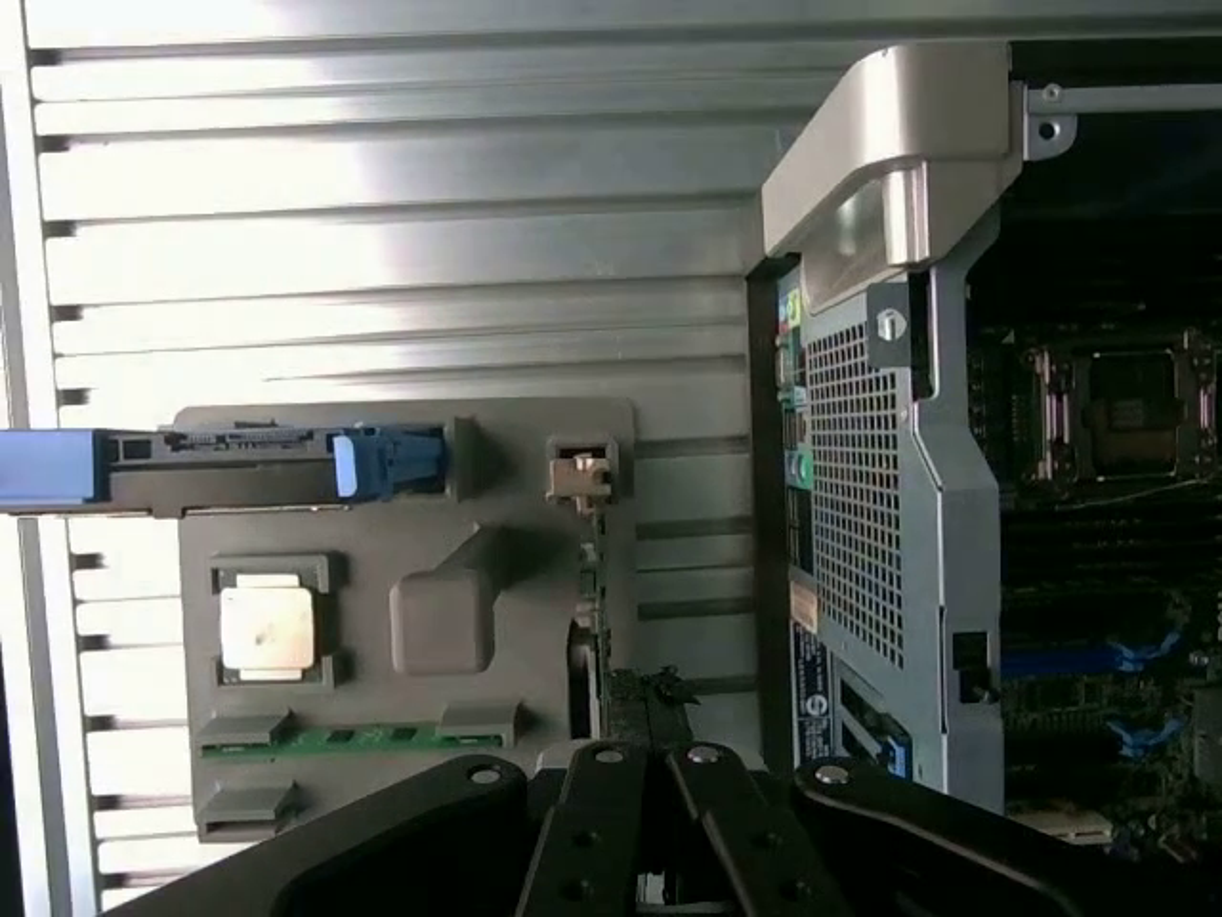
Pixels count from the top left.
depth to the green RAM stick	346 mm
